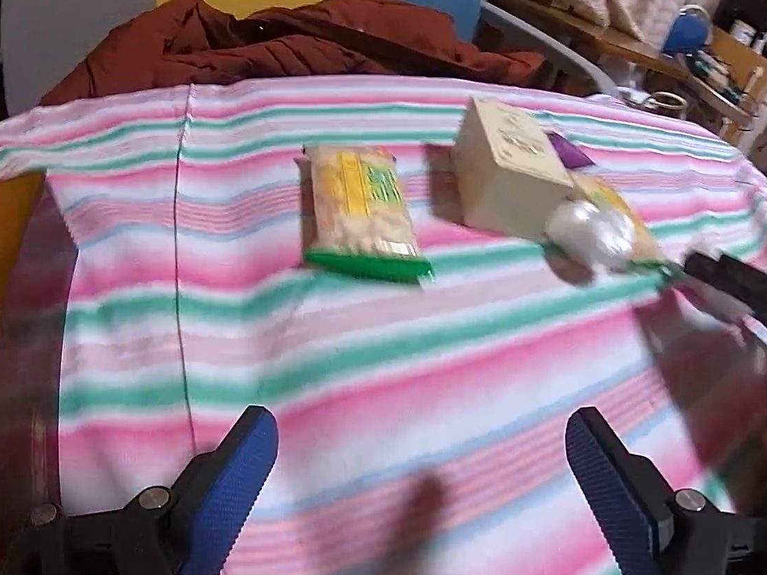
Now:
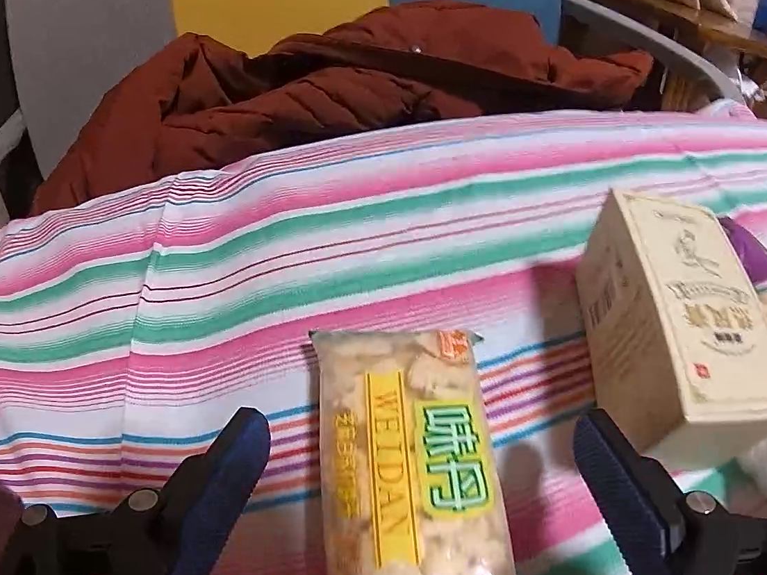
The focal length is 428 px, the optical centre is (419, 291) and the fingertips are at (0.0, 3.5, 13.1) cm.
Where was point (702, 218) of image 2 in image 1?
[525, 115]
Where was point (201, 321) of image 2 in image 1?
[225, 151]
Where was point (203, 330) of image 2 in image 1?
[227, 156]
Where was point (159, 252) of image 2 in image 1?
[190, 119]
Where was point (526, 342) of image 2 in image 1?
[420, 171]
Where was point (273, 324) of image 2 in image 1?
[275, 152]
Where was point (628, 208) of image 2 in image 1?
[479, 104]
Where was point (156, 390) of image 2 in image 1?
[197, 179]
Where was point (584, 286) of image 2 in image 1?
[454, 151]
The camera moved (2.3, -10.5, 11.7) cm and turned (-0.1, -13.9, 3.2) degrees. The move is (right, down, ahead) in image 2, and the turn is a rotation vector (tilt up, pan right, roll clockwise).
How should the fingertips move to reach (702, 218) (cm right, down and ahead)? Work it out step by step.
Match in image 1: (525, 115)
Lens distortion: too large to triangulate
Depth by eye ≈ 14.0 cm
Right of the camera ≈ 11.1 cm
Down from the camera ≈ -2.9 cm
From the fingertips = (right, down, depth) - fingertips = (11.1, -2.9, 14.0) - (0.0, 3.5, 13.1) = (11.1, -6.4, 0.9) cm
Between the fingers? no
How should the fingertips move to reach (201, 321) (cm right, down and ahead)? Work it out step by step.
Match in image 1: (225, 151)
Lens distortion: too large to triangulate
Depth by eye ≈ 16.8 cm
Right of the camera ≈ -9.4 cm
Down from the camera ≈ 1.3 cm
From the fingertips = (right, down, depth) - fingertips = (-9.4, 1.3, 16.8) - (0.0, 3.5, 13.1) = (-9.4, -2.2, 3.7) cm
Between the fingers? no
